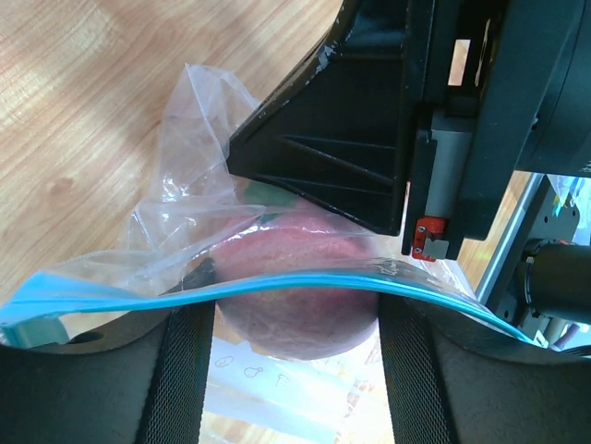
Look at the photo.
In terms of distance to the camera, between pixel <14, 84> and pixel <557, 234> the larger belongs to pixel <557, 234>.
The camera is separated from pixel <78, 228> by 5.7 inches.
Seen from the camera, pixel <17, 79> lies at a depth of 5.3 inches.
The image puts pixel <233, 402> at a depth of 7.2 inches.
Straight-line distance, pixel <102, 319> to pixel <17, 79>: 3.9 inches.
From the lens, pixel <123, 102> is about 6.0 inches away.
